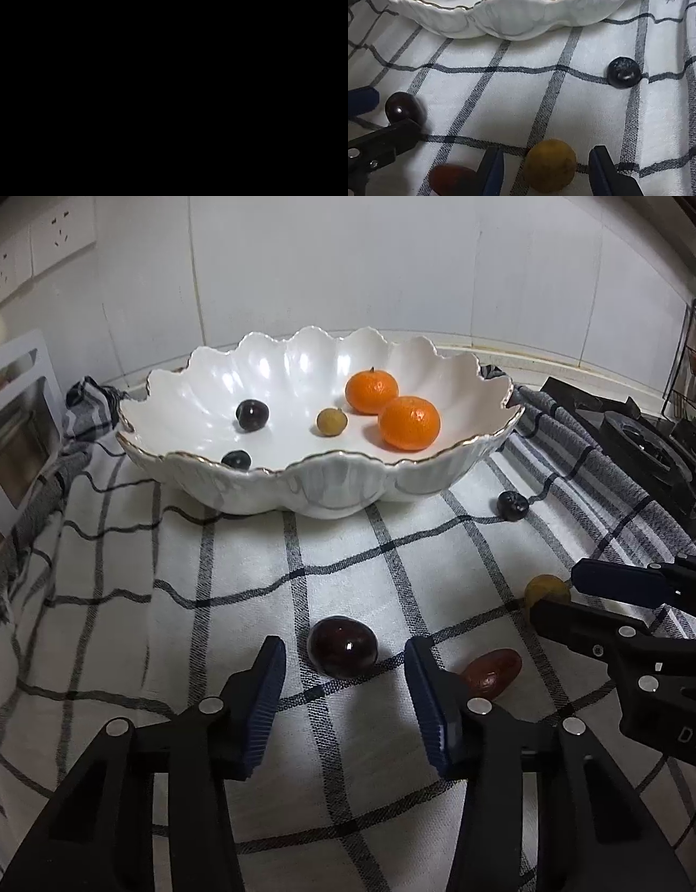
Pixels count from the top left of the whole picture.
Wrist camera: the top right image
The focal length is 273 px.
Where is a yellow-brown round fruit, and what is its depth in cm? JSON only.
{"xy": [551, 165], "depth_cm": 12.5}
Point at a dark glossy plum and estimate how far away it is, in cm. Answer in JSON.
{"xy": [404, 107], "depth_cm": 15.9}
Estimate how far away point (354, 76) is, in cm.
21.3
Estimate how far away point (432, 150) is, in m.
0.16
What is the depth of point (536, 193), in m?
0.14
